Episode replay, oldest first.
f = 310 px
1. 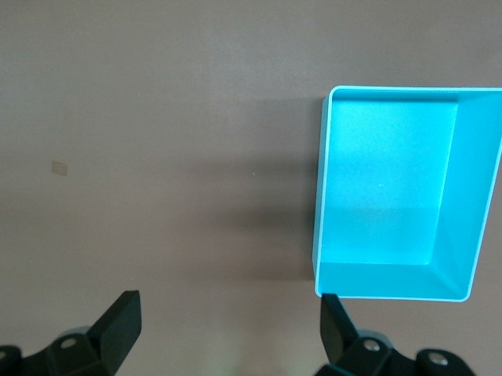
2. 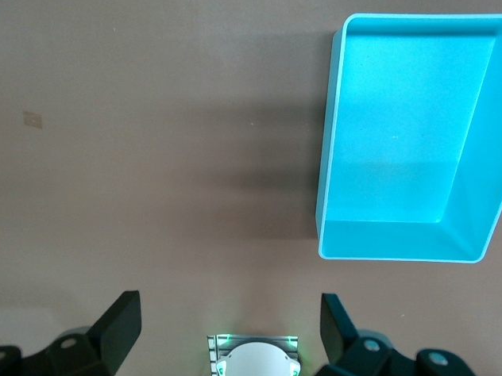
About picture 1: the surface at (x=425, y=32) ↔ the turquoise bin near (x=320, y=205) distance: 317 millimetres
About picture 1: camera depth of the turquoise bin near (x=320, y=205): 463 millimetres
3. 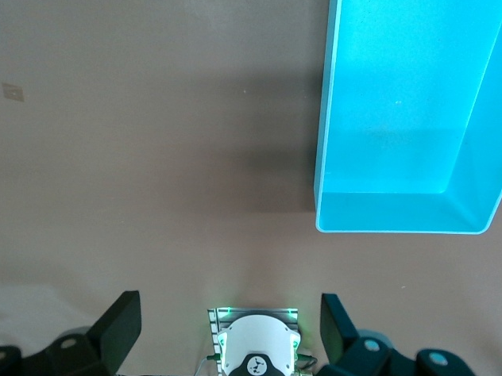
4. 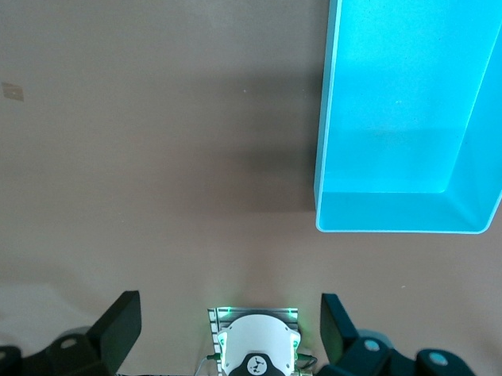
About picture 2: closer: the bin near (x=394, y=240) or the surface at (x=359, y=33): the surface at (x=359, y=33)
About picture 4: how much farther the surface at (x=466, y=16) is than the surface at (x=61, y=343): 283 millimetres
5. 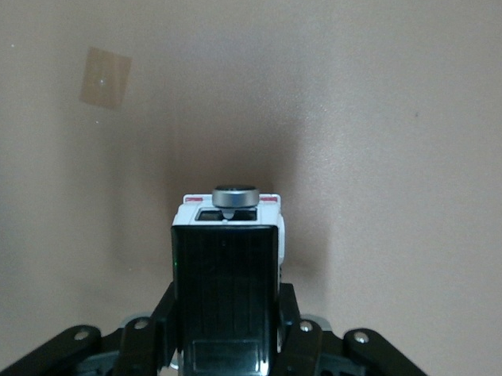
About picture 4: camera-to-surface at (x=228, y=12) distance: 400 millimetres
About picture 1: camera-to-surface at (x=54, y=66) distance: 511 millimetres
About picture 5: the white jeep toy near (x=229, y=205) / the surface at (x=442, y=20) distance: 147 millimetres
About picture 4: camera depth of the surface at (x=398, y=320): 665 millimetres
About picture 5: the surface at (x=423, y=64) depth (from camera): 161 millimetres
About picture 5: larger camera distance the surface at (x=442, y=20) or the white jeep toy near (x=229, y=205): the surface at (x=442, y=20)
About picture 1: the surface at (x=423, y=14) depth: 467 millimetres
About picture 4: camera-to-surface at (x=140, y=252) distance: 605 millimetres
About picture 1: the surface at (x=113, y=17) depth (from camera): 489 millimetres
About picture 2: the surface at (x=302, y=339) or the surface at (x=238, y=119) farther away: the surface at (x=302, y=339)
